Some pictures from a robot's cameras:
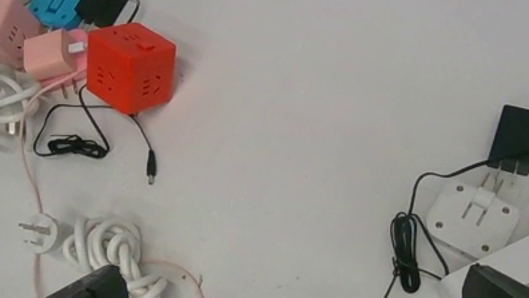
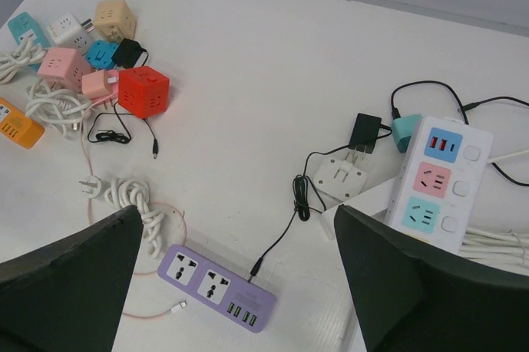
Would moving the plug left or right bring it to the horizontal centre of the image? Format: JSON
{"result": "right"}
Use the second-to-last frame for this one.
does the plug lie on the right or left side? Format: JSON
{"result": "left"}
